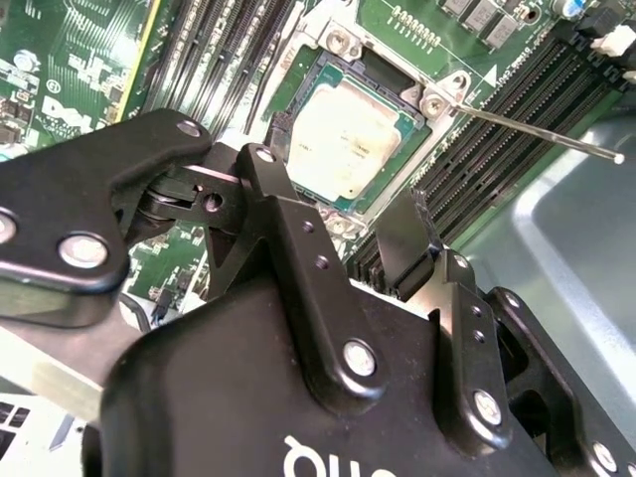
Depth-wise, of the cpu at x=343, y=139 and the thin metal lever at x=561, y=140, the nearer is the thin metal lever.
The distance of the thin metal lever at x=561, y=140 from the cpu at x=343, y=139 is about 8 cm.
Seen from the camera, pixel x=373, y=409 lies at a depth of 7 cm.
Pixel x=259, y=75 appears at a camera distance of 16 cm.
